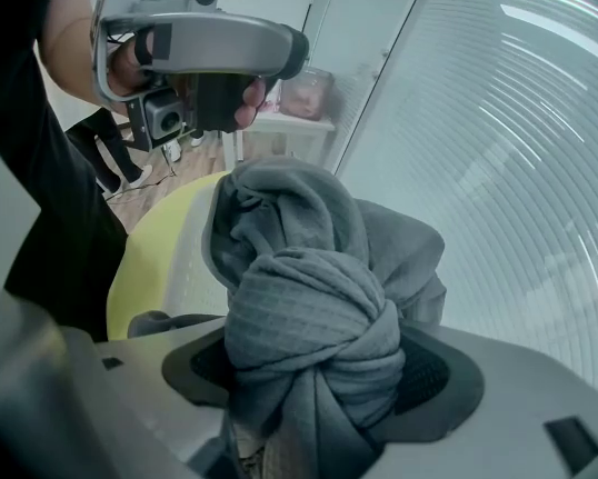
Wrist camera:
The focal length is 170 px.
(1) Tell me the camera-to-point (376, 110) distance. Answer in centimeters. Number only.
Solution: 52.0
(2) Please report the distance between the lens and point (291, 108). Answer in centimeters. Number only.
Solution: 73.2
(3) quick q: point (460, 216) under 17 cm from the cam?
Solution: No
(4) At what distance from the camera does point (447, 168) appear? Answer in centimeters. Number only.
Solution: 31.8
